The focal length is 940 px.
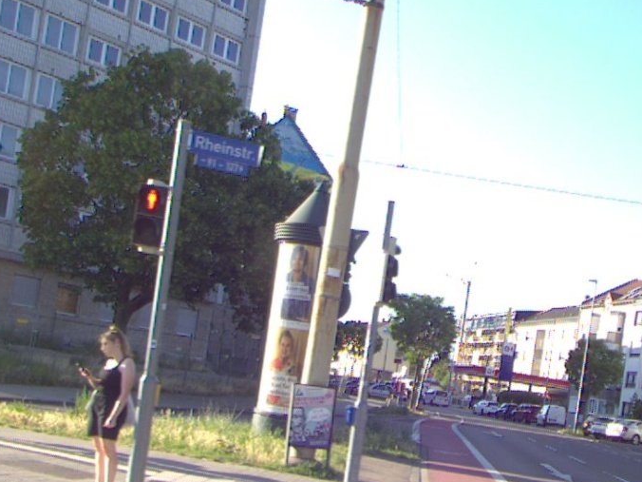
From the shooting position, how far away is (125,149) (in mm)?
29984

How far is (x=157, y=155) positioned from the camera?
98.9ft

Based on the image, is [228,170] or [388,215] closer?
[228,170]

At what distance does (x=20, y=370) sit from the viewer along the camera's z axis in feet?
93.5

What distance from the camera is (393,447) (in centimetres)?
2053

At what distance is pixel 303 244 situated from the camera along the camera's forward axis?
19.8 m

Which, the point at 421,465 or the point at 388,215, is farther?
the point at 421,465

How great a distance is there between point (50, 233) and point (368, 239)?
75.5ft

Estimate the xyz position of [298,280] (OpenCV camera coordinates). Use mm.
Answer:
(-440, 813, 19722)

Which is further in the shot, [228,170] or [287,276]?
[287,276]

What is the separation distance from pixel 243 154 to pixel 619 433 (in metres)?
48.6

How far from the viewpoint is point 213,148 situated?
355 inches

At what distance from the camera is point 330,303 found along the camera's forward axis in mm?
13801

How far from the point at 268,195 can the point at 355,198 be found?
1927cm

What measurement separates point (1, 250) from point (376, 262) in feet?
121

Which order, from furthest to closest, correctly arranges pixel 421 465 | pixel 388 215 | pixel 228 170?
pixel 421 465 > pixel 388 215 > pixel 228 170

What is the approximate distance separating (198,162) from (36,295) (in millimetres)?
39236

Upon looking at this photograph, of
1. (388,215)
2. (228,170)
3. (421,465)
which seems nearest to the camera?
(228,170)

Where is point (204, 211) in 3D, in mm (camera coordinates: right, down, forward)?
(-3536, -801, 29822)

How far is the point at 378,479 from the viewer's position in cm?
1431

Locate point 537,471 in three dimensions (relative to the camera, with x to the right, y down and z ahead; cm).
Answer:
(505, 511, 2106)

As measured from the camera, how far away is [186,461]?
1279 cm

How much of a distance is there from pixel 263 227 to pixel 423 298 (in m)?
25.4
